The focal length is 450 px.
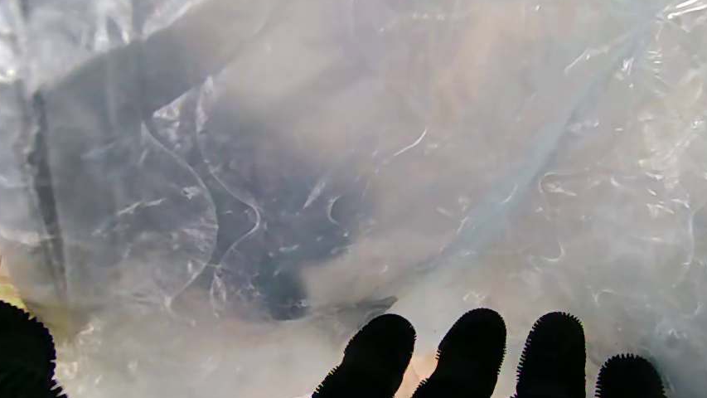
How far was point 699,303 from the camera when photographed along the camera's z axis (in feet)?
0.356

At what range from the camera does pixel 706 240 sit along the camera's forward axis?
0.356ft

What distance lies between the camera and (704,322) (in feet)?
0.356

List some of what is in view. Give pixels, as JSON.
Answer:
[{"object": "film", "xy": [449, 144]}]

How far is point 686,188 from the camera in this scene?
11.4 cm
